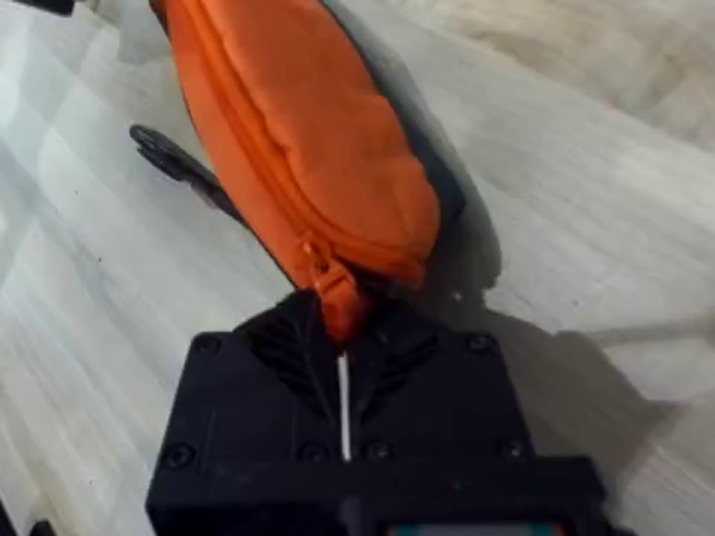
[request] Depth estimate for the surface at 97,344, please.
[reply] around 36.7 cm
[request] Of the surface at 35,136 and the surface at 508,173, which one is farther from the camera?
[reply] the surface at 35,136
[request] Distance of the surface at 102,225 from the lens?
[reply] around 37.1 cm
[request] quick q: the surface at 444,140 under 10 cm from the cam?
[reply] no
